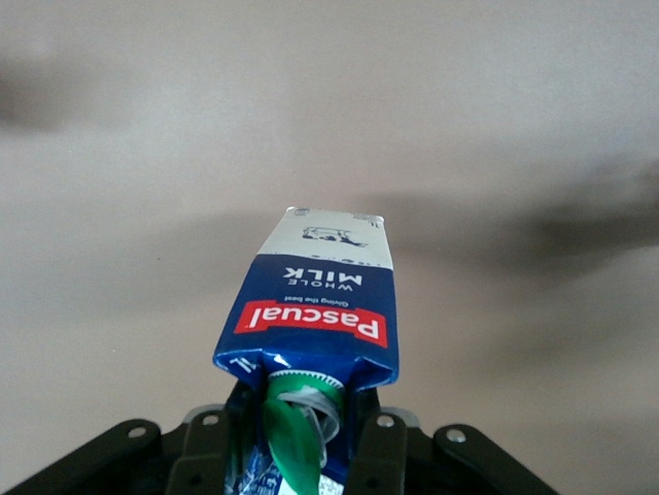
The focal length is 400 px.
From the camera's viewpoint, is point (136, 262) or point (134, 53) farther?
point (136, 262)

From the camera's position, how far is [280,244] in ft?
0.665

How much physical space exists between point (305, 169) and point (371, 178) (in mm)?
79

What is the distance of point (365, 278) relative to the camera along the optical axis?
0.175 meters

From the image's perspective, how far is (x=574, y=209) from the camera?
481 millimetres

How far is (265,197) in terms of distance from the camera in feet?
1.593

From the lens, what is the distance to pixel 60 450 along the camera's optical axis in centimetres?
60.3

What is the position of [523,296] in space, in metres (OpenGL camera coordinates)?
(0.247, -0.058, -0.515)

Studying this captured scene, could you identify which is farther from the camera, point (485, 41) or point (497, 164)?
point (497, 164)

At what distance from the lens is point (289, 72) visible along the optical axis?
445 millimetres

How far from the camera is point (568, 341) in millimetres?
532

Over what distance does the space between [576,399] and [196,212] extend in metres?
0.576

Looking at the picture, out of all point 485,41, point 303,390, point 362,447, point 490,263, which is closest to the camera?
point 362,447

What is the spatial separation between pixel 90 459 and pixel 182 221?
429 millimetres

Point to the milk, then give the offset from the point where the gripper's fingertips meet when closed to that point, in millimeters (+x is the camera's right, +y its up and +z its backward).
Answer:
[314,314], offset (3, 39, 13)

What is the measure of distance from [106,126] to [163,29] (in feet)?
0.424

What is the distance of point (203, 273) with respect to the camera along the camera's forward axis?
0.516 meters

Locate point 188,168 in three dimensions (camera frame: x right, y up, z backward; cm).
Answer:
(-17.3, 10.0, -47.8)
